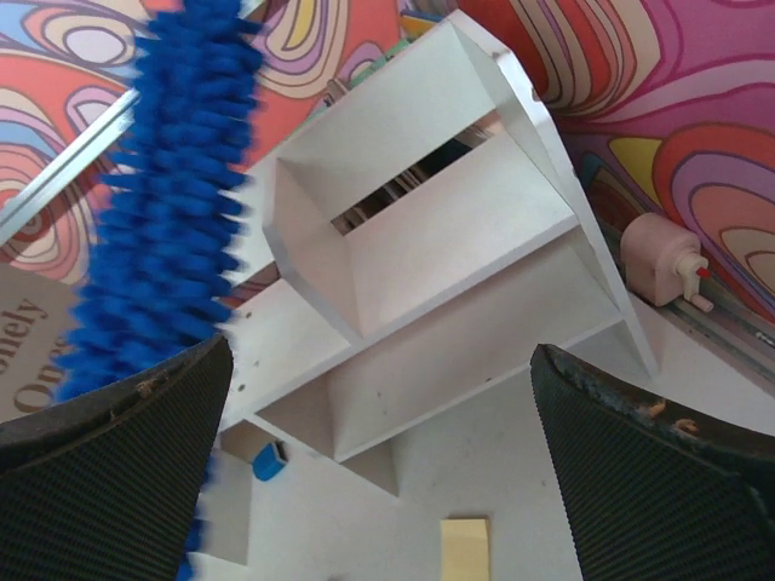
Counting only the direction the gripper points, the small yellow paper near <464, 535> is ahead of the jaw tips by 0.042 meters.
To be in line with the bookshelf near <402, 315>, the fingertips should slide 0.013 meters right.
To be level with the bookshelf near <402, 315>, the gripper must still advance 0.143 meters.
The long blue fluffy microfiber duster lies at roughly 0.202 meters from the camera.
